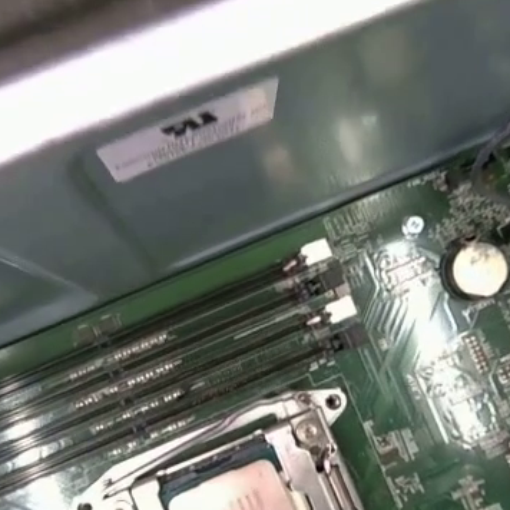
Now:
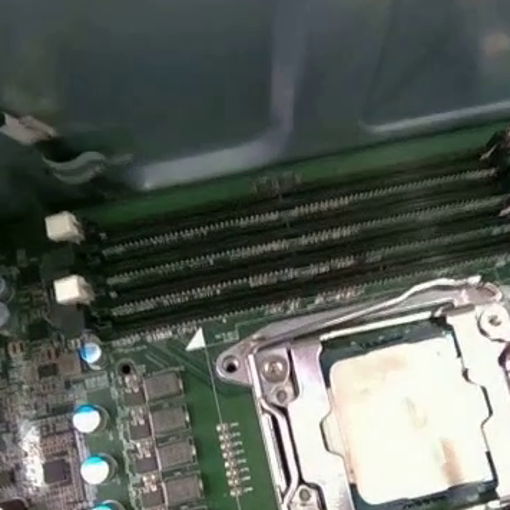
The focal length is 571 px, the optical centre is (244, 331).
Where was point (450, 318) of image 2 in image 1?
[270, 435]
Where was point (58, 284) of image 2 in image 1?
out of view
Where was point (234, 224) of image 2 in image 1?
[65, 377]
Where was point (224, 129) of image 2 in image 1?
[26, 311]
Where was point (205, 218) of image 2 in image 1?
[36, 376]
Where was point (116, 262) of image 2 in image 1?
out of view
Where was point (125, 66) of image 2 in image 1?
out of view
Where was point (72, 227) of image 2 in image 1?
out of view
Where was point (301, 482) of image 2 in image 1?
out of view
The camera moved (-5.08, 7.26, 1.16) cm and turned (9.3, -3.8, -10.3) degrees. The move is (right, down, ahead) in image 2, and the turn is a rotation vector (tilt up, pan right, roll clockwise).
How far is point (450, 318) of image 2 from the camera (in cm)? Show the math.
In image 1: (270, 435)
Lens distortion: small
Without the rotation = (270, 435) rotated by (-9.3, 3.8, 10.3) degrees = (281, 541)
Disparity in y = 541 - 318 = 223 px
Pixels from centre = 541 - 331 = 210 px
Depth = (focal length · move down - pixels from centre · move ahead) / disparity = (571 · 7.26 - 210 · 1.16) / 223 = (4145.46 - 243.6) / 223 = 3901.86 / 223 = 17.5 cm
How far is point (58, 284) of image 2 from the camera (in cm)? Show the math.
In image 1: out of view, so can't triangulate
Estimated depth ≈ 16.5 cm
